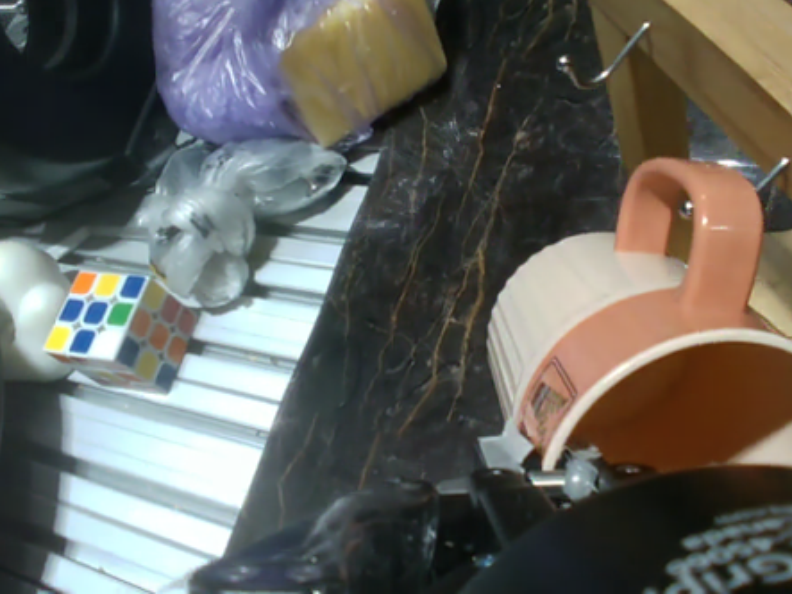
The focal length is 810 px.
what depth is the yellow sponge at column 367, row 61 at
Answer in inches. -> 19.5 inches
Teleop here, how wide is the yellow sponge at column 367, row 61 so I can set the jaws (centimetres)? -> 10.1 centimetres
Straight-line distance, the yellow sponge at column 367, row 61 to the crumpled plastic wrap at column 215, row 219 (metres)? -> 0.133 metres
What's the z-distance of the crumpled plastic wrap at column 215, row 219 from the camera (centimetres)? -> 48.6 centimetres
